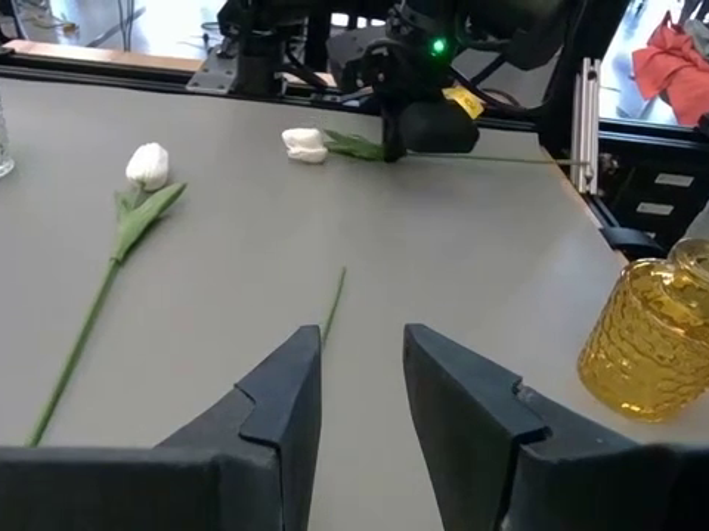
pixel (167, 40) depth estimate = 3285 mm
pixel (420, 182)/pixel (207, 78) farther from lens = pixel (207, 78)
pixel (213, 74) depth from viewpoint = 586 mm
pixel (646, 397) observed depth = 282 mm
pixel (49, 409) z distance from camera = 237 mm
